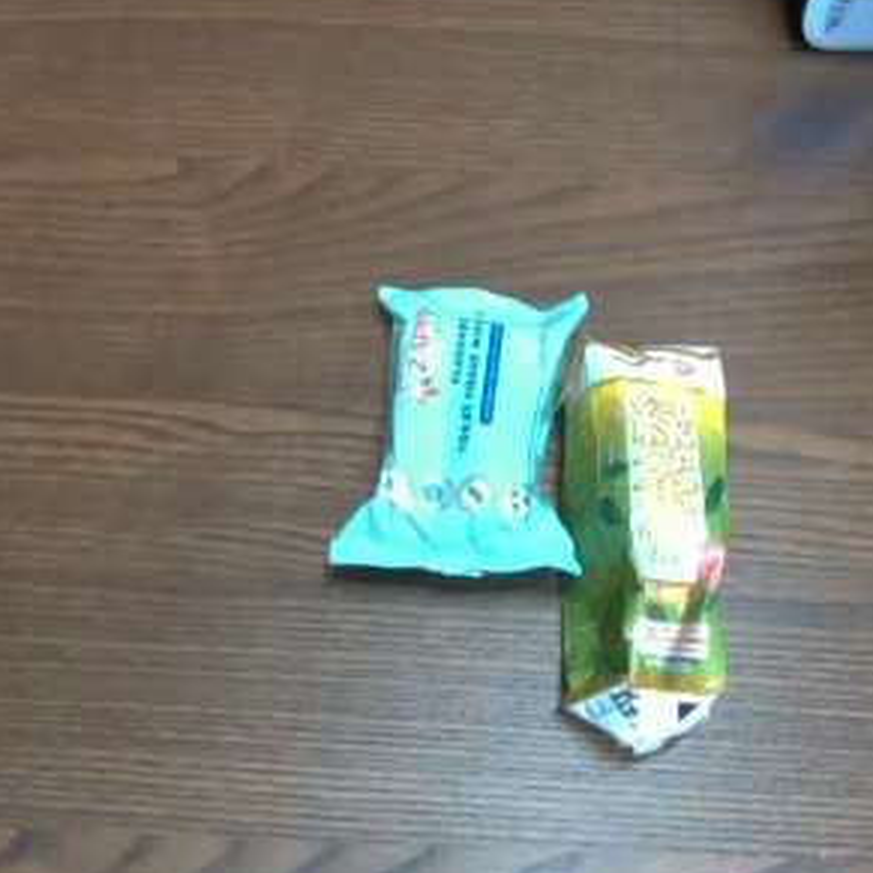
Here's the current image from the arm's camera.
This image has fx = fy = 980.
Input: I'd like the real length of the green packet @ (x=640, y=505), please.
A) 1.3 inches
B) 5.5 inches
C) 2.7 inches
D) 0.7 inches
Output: B
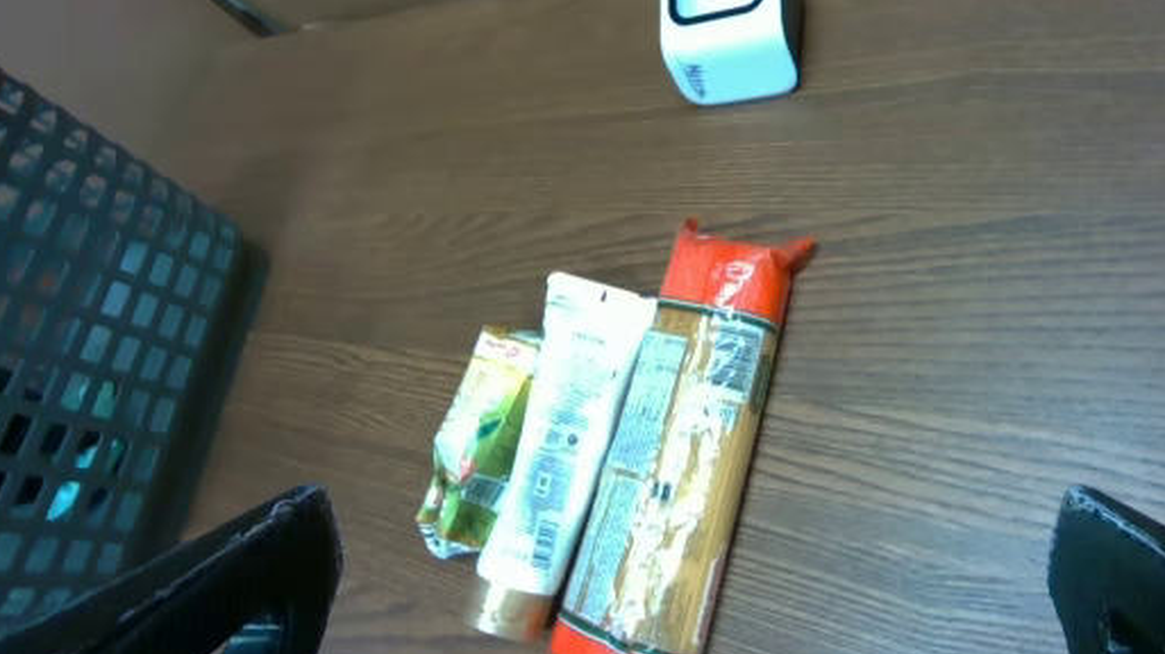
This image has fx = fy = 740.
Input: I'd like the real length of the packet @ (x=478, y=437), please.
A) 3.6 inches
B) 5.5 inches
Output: B
